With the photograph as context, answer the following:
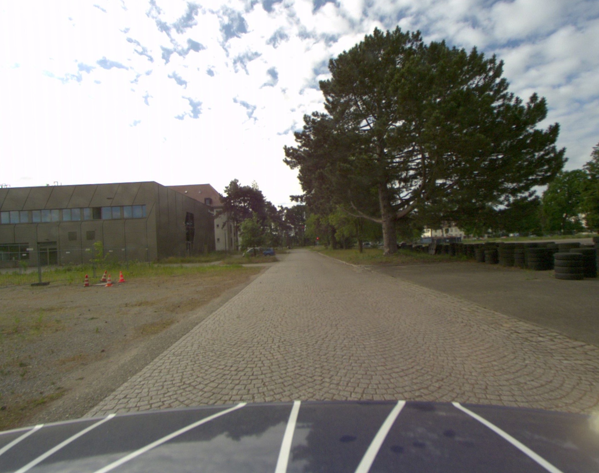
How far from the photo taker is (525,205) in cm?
1900

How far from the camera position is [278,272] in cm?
1939

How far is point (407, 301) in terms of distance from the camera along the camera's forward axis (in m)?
8.84

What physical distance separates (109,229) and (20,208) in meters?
11.2

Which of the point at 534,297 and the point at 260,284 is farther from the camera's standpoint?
the point at 260,284

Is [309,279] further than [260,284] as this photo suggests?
Yes

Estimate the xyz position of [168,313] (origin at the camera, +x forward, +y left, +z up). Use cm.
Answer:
(817, 352, -207)

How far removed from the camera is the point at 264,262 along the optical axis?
102 ft

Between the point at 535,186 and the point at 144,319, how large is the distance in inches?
777

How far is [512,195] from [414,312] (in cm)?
1398

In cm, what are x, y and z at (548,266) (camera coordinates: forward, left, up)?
(1313, -1055, -129)

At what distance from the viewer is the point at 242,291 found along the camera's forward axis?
1166 cm

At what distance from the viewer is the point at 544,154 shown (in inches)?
677

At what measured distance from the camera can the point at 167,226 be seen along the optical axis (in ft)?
135

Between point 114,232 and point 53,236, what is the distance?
7.43 metres

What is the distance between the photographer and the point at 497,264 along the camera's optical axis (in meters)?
16.8

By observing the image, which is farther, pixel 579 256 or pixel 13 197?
pixel 13 197

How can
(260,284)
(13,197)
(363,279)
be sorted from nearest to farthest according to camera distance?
(260,284)
(363,279)
(13,197)

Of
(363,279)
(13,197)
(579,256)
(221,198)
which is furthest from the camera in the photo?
(221,198)

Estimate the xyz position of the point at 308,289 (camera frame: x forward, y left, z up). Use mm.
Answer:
(11631, -324, -2024)

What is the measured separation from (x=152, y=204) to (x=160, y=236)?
13.1 ft

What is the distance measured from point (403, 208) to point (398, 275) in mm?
10349

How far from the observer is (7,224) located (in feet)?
125
